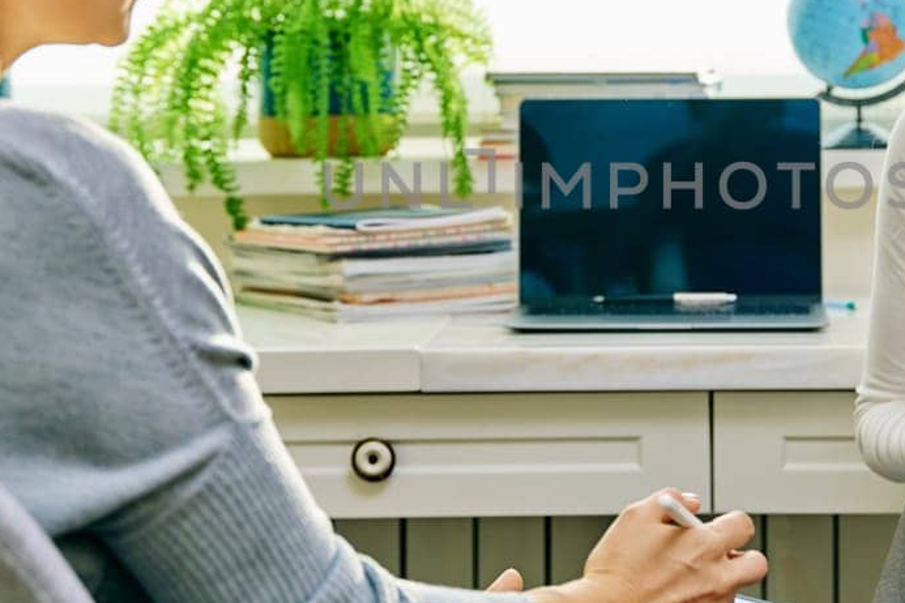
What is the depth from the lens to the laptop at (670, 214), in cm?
196.4
